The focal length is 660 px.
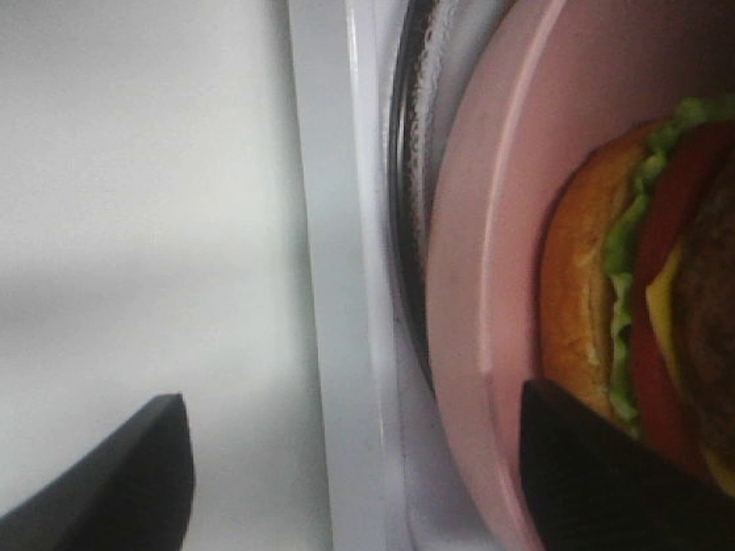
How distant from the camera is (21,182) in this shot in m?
0.161

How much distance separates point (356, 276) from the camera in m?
0.172

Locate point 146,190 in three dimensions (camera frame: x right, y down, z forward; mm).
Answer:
(-61, -24, 179)

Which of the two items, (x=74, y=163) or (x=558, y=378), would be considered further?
(x=558, y=378)

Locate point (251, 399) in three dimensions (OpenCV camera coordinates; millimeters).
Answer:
(-36, 39, 205)

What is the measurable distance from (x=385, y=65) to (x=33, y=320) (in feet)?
0.362

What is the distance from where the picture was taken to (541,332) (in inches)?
7.58

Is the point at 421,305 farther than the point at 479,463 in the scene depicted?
Yes

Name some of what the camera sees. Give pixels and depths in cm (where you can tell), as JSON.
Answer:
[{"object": "glass turntable", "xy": [410, 167]}, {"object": "pink plate", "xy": [479, 233], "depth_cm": 14.0}, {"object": "burger", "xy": [663, 325], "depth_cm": 16.6}]

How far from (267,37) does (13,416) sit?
0.126m

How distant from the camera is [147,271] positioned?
0.182 m

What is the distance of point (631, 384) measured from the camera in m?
0.175

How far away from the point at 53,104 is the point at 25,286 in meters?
0.046

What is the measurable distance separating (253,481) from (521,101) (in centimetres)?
14.1

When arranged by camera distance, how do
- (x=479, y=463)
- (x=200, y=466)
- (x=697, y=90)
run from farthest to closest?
(x=697, y=90), (x=200, y=466), (x=479, y=463)

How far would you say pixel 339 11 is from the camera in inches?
6.41

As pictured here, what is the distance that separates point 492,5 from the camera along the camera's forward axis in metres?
0.181

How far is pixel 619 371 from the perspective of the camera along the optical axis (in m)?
0.176
